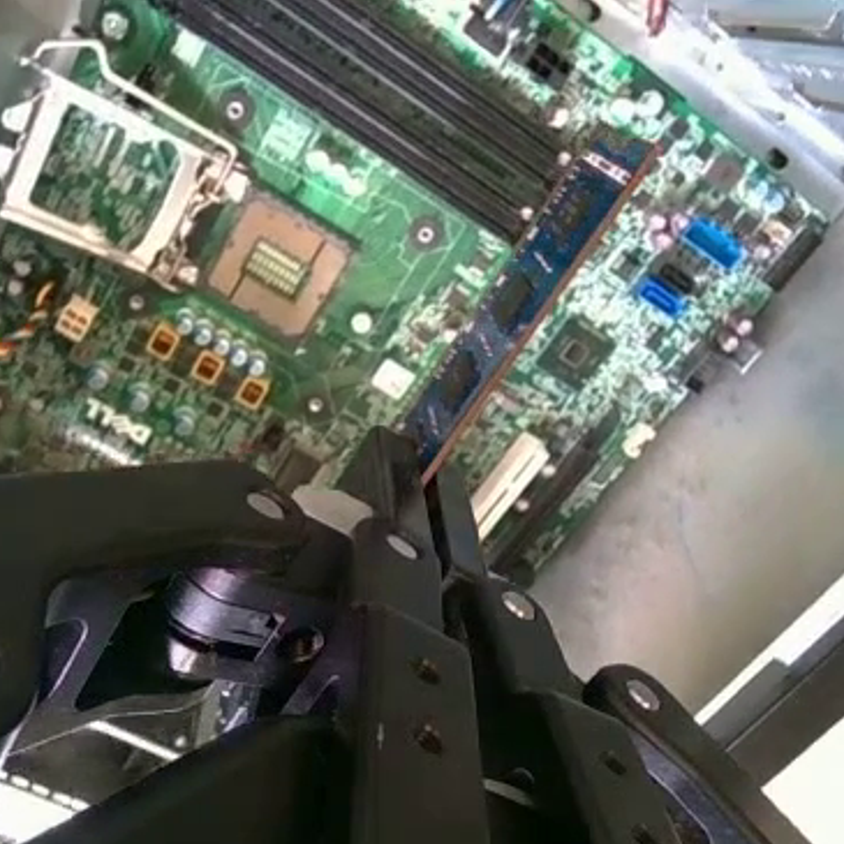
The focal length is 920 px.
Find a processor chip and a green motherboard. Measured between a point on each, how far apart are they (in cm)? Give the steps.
Processor chip: at (278, 267), depth ≈ 32.3 cm
Green motherboard: at (324, 271), depth ≈ 32.3 cm
Gap across the image ≈ 1.6 cm
Depth gap = 32.3 − 32.3 = 0.0 cm
Distance = √(gap across the image² + depth gap²) = √(1.6² + 0.0²) = 1.6 cm
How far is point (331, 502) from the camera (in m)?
0.130
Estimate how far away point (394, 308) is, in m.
0.333
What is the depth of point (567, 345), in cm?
33.9
